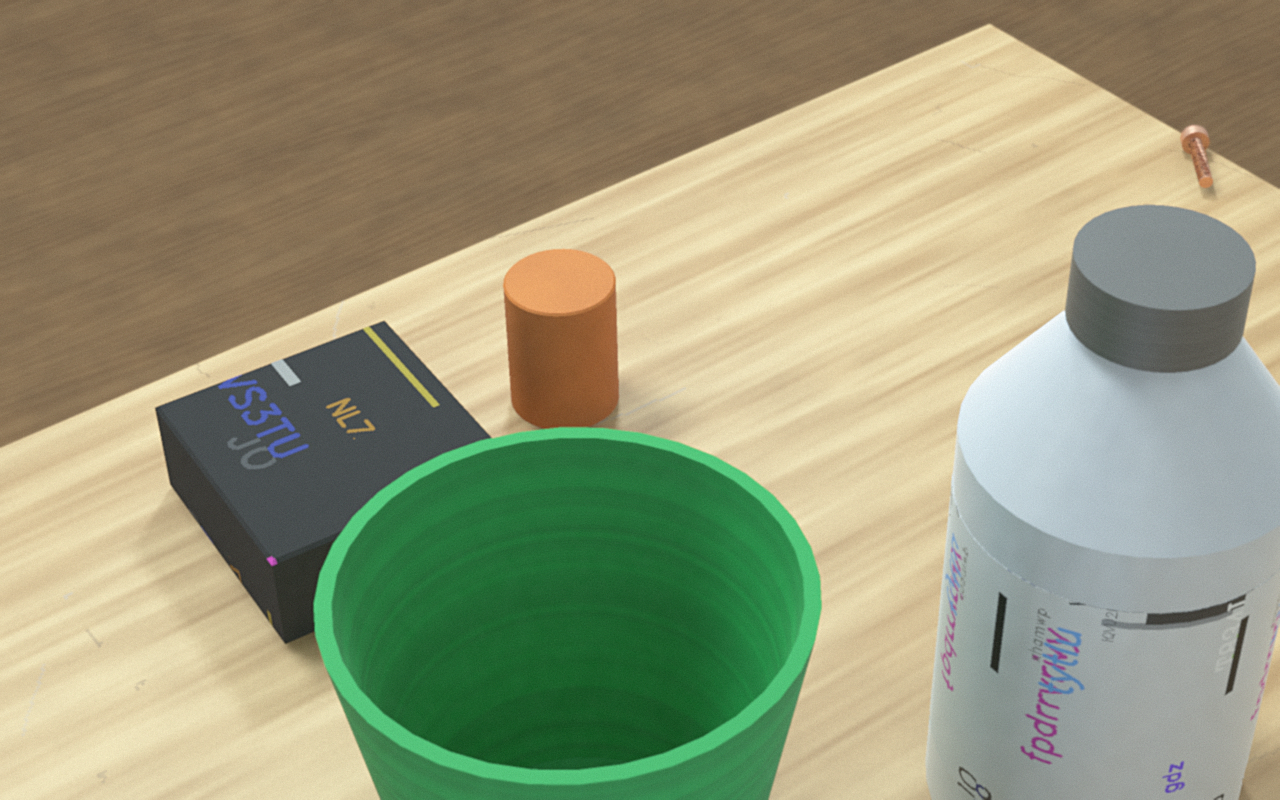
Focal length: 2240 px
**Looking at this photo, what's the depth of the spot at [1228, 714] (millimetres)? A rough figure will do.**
406mm.

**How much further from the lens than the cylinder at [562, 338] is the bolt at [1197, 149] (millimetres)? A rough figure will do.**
99mm.

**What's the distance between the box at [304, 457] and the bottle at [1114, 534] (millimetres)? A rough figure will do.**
197mm.

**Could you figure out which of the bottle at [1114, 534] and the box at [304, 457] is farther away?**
The box.

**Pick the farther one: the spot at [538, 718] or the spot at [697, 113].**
The spot at [697, 113].

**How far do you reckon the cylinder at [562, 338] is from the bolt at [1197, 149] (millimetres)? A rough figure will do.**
207mm.

